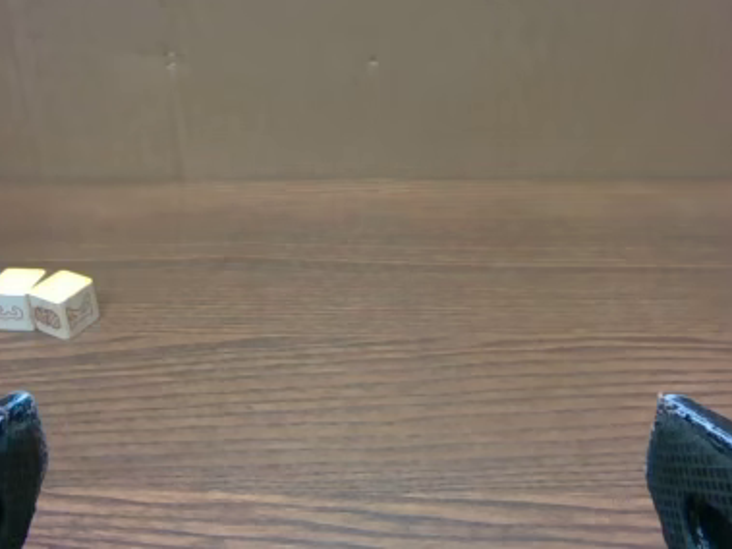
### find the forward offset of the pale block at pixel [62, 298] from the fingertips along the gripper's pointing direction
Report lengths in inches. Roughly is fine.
10 inches ahead.

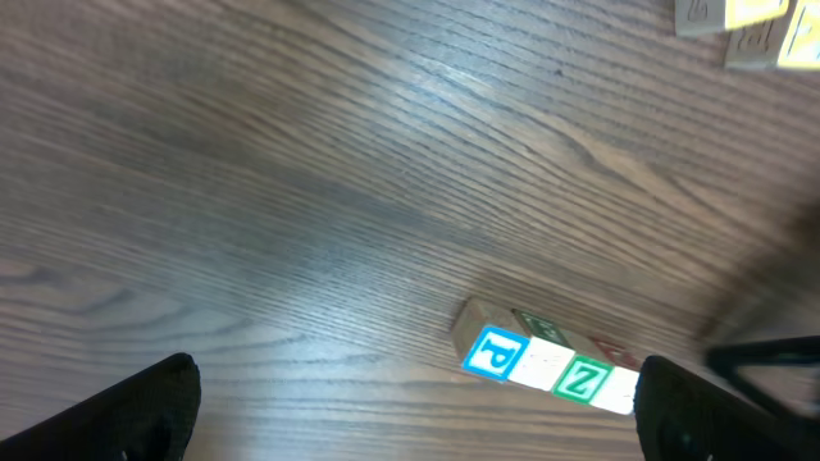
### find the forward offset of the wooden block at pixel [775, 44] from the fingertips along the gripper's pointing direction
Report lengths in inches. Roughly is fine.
5 inches ahead.

